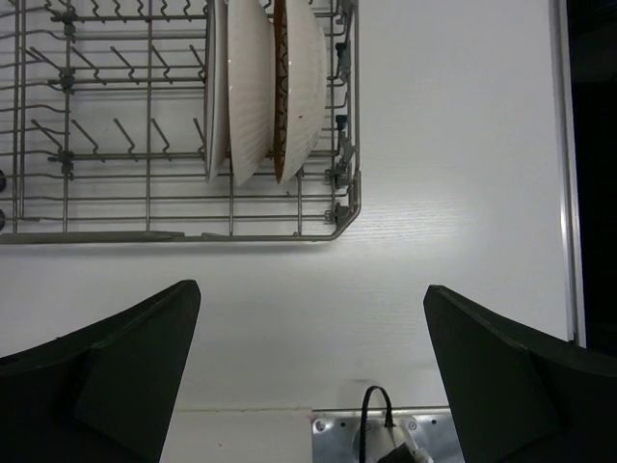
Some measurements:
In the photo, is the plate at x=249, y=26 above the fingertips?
yes
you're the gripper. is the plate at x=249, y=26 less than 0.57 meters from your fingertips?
yes
